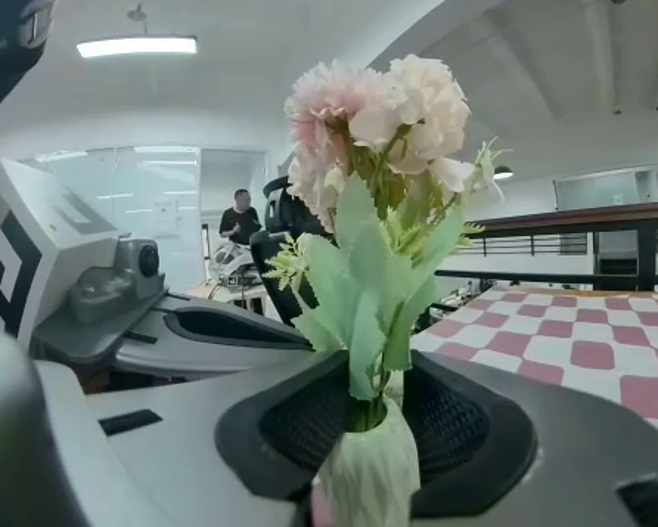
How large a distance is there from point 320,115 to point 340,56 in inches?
94.08

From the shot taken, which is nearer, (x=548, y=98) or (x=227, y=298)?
(x=227, y=298)

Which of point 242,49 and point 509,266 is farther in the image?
point 509,266

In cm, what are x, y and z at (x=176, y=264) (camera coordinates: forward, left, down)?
(285.9, 208.4, 5.1)

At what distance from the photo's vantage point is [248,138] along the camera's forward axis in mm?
3061

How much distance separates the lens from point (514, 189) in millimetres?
4698

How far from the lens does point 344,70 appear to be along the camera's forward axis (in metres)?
0.094

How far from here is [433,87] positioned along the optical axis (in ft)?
0.265

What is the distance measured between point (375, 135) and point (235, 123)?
3789 millimetres

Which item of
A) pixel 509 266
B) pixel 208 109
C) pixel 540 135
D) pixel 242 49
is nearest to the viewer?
pixel 242 49

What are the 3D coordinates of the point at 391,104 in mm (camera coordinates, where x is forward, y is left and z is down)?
(87, -27, -75)

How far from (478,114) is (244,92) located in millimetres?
4657

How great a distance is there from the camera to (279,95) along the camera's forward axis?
3.062 meters

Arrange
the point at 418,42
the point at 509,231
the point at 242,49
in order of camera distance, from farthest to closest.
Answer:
1. the point at 242,49
2. the point at 418,42
3. the point at 509,231

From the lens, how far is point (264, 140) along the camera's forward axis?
3152mm

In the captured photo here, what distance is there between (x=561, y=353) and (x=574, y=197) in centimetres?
693.7

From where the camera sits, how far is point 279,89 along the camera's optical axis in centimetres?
305.7

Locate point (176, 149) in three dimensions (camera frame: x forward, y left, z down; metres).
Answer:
(2.712, 2.220, -1.520)

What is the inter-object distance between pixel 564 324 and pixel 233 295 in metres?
1.341

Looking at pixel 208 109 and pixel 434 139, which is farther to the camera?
pixel 208 109

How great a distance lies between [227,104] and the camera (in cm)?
283.6

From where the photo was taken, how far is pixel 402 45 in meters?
1.003

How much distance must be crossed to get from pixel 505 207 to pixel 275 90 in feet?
21.152
